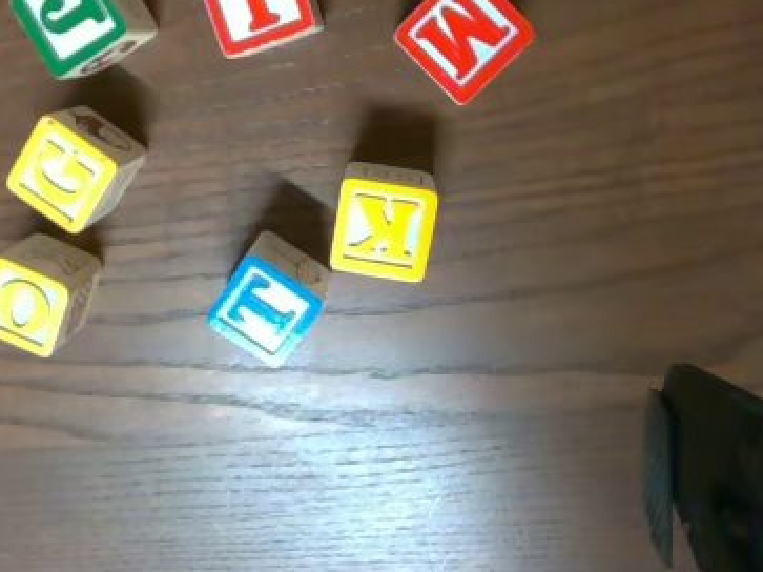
The width across the yellow cube @ (389,198) works out to 0.030 meters.
The image puts the yellow cube @ (389,198) at a depth of 0.211 meters.
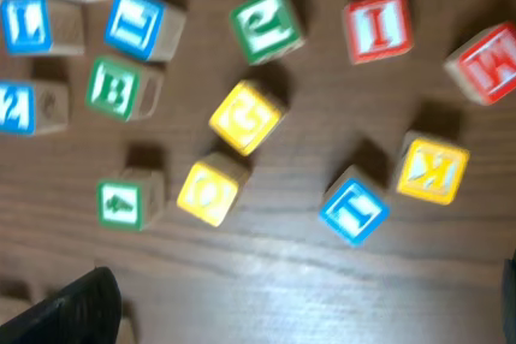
The image puts the yellow cube @ (248,114) at a depth of 0.218 meters.
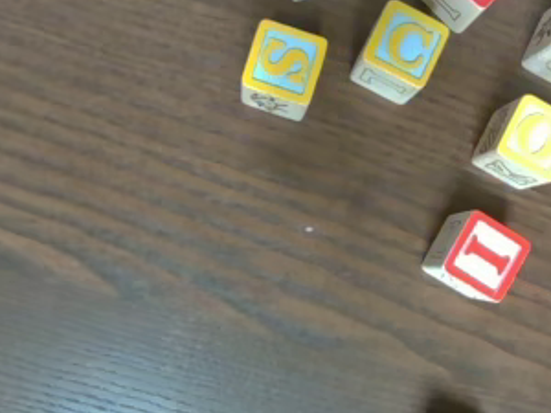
The image puts the yellow cube @ (285,59) at a depth of 0.248 meters.
